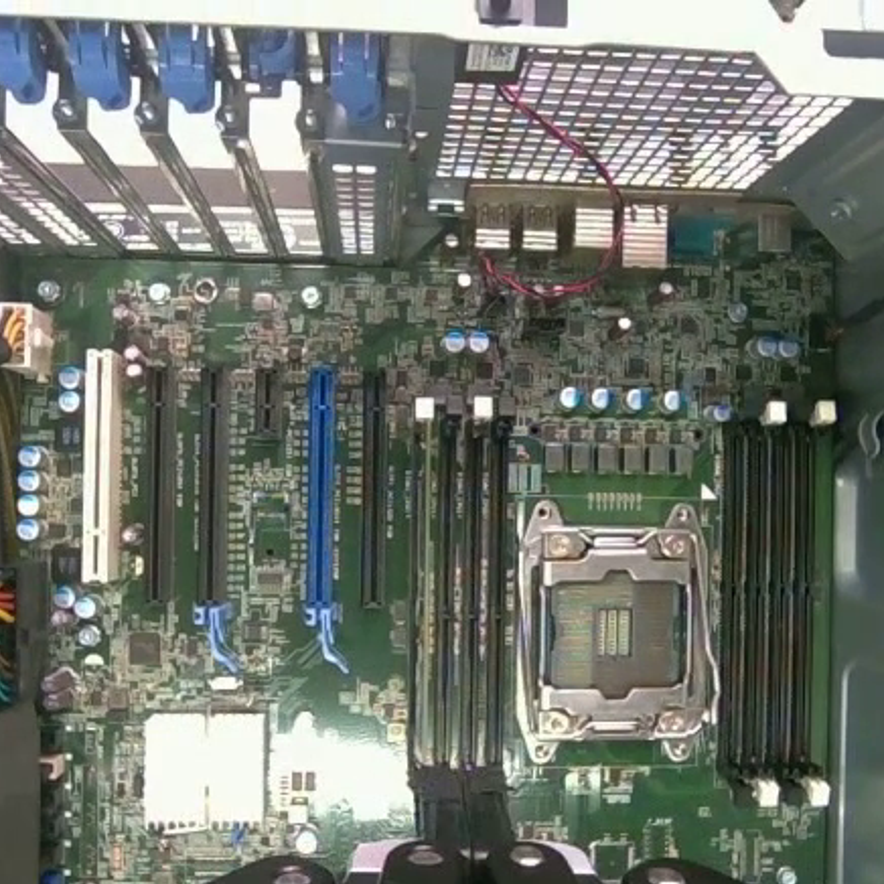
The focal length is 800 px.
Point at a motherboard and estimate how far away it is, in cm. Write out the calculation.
Location: (370, 526)
Edge pixels: (55, 600), (827, 579)
Apparent span = √((827 - 55)² + (600 - 579)²) = 772 px
True span ≈ 30.4 cm
Distance from the camera = focal length × true span / apparent span = 800 × 30.4 / 772 = 31.5 cm
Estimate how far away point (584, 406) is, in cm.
31.9
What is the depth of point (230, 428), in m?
0.31
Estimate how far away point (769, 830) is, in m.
0.32
